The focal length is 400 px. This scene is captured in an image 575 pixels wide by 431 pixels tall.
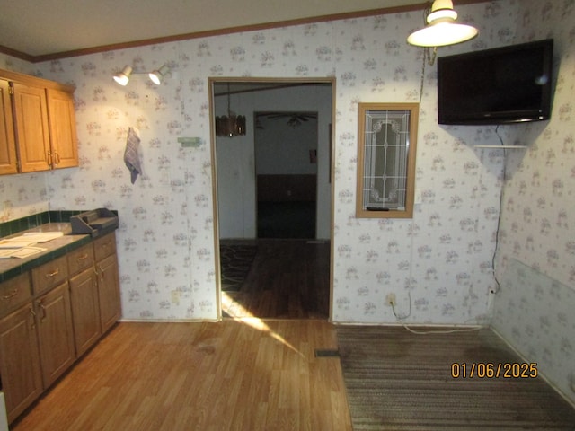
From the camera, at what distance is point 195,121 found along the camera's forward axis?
11.2 feet

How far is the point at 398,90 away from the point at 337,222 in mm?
1207

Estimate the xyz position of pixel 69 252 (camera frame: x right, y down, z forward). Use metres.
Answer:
(-1.54, 0.26, 2.84)

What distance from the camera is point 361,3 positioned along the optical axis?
9.76ft

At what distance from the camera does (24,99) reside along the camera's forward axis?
2.78 meters

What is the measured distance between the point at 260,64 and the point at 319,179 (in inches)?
127

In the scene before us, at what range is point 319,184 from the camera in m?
6.41

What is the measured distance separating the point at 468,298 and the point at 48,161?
143 inches

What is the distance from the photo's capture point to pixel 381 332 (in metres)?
3.50

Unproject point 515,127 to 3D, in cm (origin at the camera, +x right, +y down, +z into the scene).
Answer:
(182, -70, 322)

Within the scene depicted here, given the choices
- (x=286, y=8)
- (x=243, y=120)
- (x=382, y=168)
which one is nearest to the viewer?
(x=286, y=8)

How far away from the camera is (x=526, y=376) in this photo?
2861 mm

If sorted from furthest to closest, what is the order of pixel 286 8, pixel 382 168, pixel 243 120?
pixel 243 120, pixel 382 168, pixel 286 8

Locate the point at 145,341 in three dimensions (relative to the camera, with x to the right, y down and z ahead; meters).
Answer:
(-1.19, 1.06, 3.37)

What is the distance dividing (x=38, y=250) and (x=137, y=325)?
1.35m

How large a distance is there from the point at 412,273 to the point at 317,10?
2.30m

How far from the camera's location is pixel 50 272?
262 centimetres

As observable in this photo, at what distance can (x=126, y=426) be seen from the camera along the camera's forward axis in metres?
2.36

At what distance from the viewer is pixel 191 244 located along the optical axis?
142 inches

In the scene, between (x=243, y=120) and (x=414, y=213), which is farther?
(x=243, y=120)

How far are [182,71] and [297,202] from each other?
8328 mm

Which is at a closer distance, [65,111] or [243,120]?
[65,111]

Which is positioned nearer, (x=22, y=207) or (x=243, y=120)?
(x=22, y=207)
